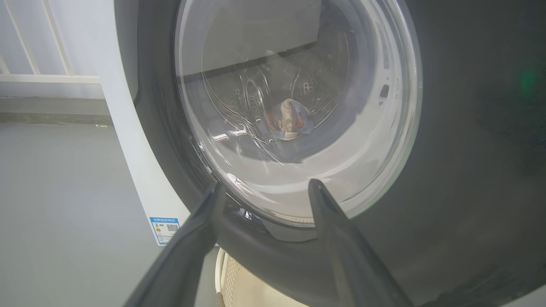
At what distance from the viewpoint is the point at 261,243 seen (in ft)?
0.98

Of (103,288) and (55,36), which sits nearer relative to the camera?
(103,288)

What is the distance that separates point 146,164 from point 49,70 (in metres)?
1.20

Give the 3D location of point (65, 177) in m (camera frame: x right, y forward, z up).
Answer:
(-0.813, 0.776, -0.052)

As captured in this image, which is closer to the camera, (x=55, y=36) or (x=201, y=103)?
(x=201, y=103)

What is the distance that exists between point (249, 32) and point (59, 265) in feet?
2.37

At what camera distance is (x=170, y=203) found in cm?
48.0

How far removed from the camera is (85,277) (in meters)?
0.49

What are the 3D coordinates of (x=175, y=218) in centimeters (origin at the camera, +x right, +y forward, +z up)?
(-24.3, 50.7, -13.4)

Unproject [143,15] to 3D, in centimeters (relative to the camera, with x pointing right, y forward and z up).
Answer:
(-16.9, 25.9, 19.3)

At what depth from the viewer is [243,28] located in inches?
12.20

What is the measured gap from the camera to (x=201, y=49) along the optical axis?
0.31 m

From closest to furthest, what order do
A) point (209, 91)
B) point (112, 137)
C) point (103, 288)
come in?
point (209, 91), point (103, 288), point (112, 137)

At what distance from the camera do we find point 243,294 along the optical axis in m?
0.50

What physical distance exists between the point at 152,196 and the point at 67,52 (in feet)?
3.67

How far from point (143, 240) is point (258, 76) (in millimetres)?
567

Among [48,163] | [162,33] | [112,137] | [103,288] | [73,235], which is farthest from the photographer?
[112,137]

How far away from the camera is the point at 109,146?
38.53 inches

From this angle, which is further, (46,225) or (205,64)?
(46,225)

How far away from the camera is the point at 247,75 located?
35.6 cm

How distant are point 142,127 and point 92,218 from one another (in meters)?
0.52

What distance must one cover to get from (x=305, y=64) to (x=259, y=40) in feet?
0.28

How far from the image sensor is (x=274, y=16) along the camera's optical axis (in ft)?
1.00
